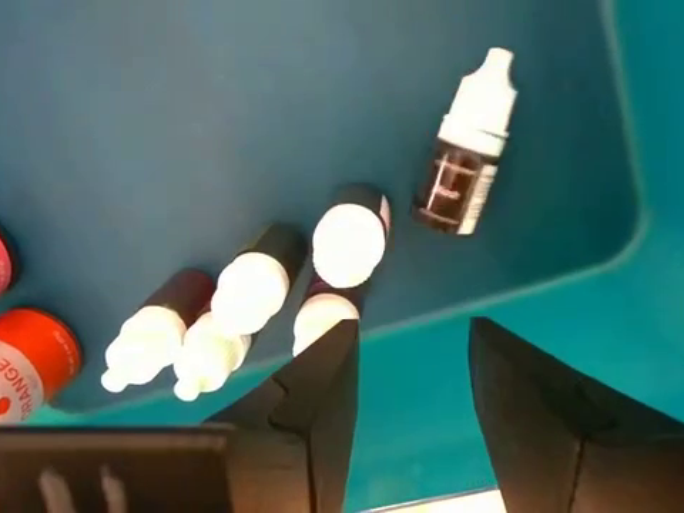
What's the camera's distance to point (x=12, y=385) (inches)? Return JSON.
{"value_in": 5.9}

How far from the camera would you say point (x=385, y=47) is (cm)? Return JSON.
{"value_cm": 12.3}

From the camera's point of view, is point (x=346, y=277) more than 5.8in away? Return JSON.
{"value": false}

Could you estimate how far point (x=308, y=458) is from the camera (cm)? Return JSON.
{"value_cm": 6.0}

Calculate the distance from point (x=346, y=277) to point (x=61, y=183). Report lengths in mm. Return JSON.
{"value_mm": 109}

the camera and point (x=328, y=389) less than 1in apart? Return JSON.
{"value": false}

